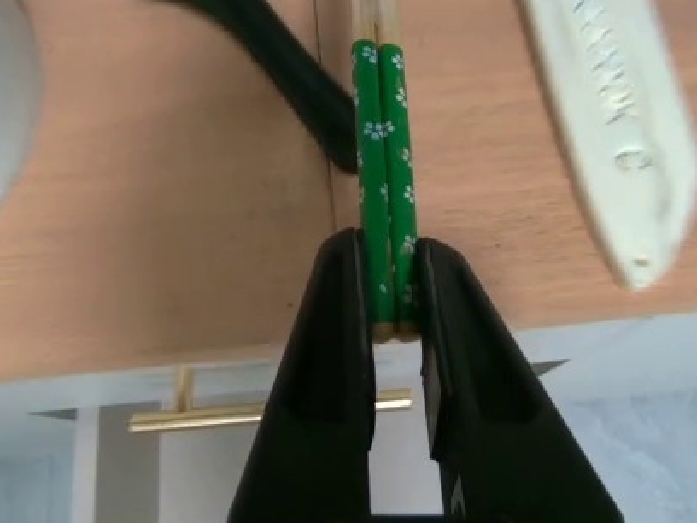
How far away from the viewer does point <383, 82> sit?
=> Around 5.9 inches.
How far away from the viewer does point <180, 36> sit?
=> Around 9.7 inches.
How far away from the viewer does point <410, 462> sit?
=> Around 22.2 inches.
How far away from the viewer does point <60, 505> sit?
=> Around 37.2 inches.
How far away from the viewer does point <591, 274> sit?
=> Around 8.6 inches.
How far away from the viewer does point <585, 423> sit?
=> Around 36.2 inches.
